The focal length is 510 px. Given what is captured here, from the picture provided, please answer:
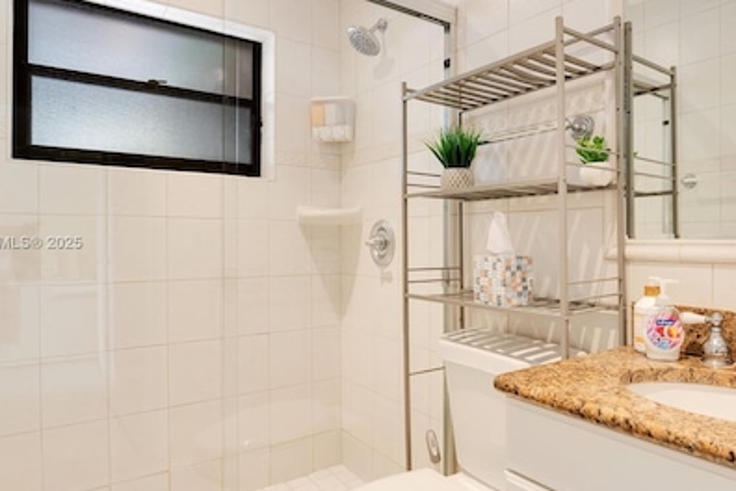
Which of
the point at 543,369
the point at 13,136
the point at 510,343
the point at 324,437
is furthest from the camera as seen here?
the point at 324,437

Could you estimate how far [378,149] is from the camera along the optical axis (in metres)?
1.99

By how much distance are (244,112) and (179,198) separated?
399 mm

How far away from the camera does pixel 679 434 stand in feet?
2.06

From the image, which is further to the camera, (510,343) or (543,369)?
(510,343)

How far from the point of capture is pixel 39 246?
1.80 metres

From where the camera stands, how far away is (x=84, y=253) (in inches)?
73.7

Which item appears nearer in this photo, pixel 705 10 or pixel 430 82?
pixel 705 10

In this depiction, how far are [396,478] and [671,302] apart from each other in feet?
2.65

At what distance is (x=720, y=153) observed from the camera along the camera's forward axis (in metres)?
1.03

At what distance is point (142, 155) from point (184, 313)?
60 cm

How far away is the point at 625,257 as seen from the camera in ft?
3.90

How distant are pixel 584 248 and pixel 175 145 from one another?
4.98ft

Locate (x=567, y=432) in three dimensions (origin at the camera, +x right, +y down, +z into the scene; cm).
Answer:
(33, 31, 80)

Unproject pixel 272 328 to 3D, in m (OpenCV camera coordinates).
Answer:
(-0.36, 0.33, 2.10)

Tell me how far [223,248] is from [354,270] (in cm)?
50

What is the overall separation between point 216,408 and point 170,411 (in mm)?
158

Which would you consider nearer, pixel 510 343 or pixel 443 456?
pixel 510 343

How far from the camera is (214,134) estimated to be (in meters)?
2.06

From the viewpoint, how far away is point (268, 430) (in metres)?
2.11

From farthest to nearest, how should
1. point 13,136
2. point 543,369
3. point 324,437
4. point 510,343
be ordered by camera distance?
point 324,437 > point 13,136 > point 510,343 > point 543,369

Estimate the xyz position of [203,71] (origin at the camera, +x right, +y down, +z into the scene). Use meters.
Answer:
(-0.60, -0.66, 2.04)

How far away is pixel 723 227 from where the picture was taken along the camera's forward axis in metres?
1.02
